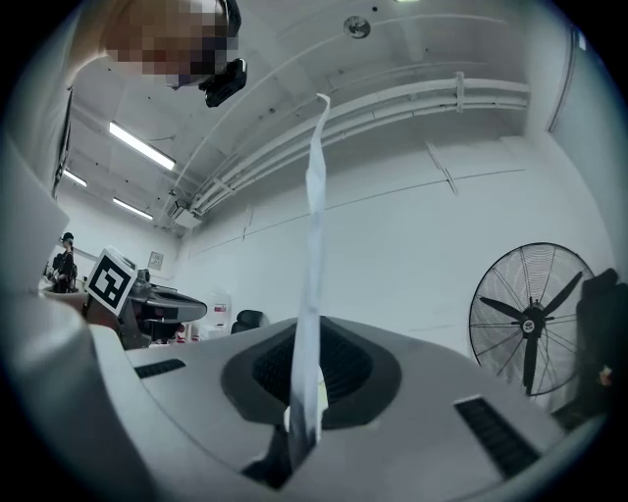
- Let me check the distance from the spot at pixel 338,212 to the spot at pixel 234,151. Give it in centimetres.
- approx. 244.3 cm
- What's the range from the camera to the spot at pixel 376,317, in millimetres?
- approx. 930 mm
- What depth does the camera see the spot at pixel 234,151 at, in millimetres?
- approx. 2274 mm
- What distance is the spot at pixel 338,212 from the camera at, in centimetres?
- approx. 136.4 cm
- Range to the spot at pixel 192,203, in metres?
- approx. 2.574 m
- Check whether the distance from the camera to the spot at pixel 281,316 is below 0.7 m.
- no
